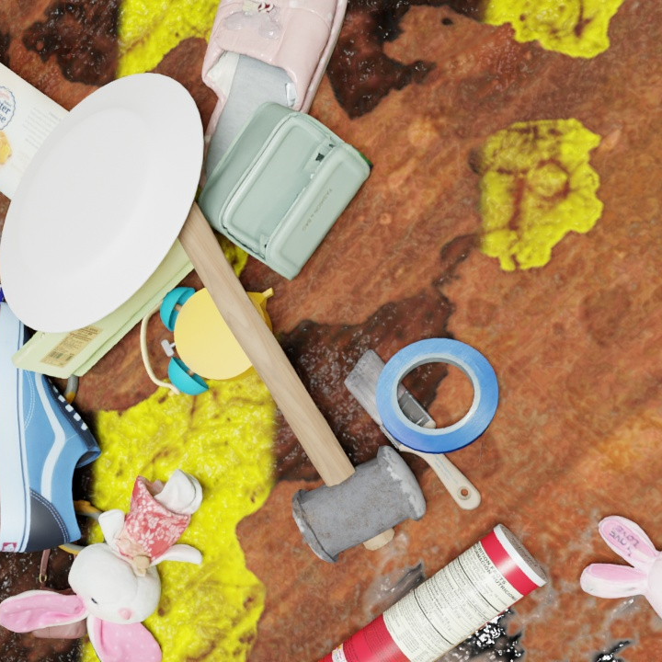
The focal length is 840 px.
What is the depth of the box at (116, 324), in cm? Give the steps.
Opposite edges: (18, 367), (189, 259)
Real span across the view ~ 18.1 cm
Span in pixels = sqrt((189 - 18)**2 + (367 - 259)**2) = 202 px
Depth = focal length * real span / span in pixels = 840 * 18.1 / 202 = 75.3 cm
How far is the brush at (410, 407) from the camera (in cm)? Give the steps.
Opposite edges: (355, 363), (478, 507)
Real span across the view ~ 15.3 cm
Span in pixels = sqrt((478 - 355)**2 + (507 - 363)**2) = 189 px
Depth = focal length * real span / span in pixels = 840 * 15.3 / 189 = 68.0 cm
